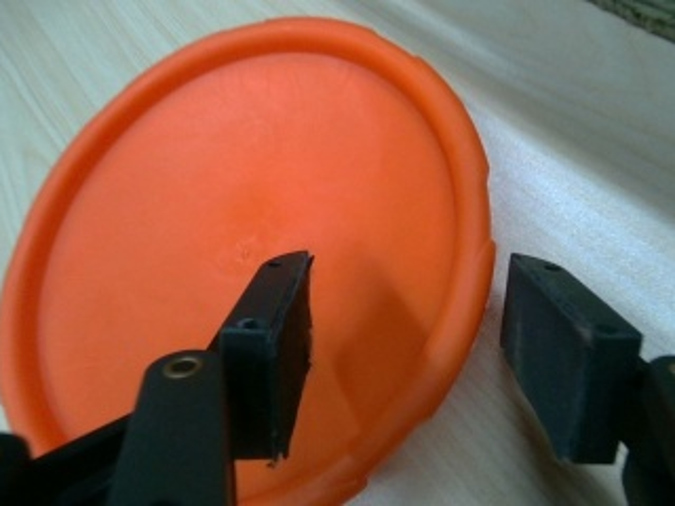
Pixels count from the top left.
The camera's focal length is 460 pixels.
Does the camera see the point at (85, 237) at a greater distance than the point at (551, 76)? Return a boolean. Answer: True
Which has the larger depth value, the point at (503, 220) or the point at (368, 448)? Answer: The point at (503, 220)
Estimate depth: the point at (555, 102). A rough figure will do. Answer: 127 millimeters
